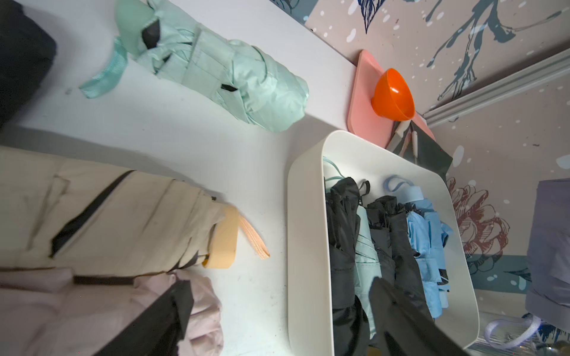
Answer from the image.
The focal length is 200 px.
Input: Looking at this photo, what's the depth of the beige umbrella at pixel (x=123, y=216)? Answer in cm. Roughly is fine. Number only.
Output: 13
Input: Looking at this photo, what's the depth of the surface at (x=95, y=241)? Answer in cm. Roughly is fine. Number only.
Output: 12
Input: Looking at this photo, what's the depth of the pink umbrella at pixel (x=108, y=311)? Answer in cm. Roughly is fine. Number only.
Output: 11
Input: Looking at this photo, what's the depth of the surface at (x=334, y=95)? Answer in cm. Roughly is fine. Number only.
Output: 39
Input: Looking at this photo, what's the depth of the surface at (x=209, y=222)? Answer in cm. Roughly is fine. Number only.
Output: 17
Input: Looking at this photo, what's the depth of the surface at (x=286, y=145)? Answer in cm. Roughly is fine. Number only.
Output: 29
